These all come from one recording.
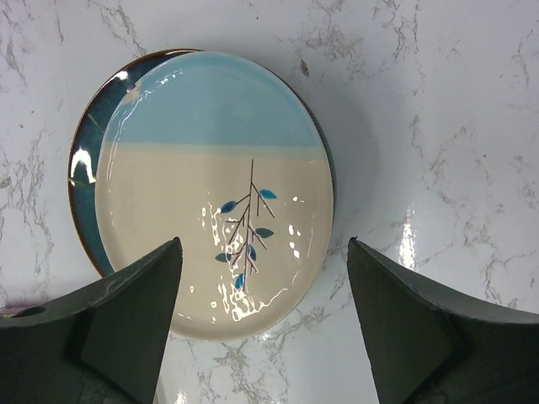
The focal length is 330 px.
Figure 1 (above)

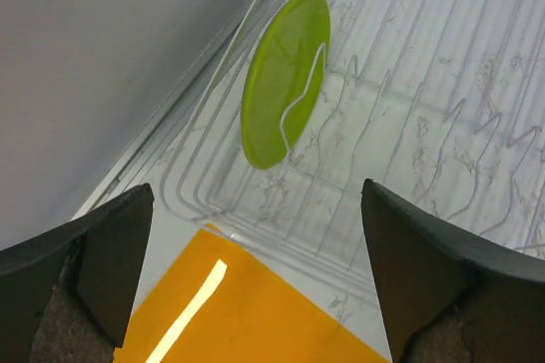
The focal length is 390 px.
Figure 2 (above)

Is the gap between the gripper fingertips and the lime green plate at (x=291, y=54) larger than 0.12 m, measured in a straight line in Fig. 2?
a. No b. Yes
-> b.
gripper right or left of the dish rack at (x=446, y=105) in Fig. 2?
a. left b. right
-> a.
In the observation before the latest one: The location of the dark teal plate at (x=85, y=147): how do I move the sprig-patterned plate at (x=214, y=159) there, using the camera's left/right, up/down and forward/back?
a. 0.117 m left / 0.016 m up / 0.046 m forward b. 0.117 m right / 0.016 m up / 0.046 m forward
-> a.
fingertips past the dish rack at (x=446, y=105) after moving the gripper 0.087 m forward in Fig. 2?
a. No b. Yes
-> a.
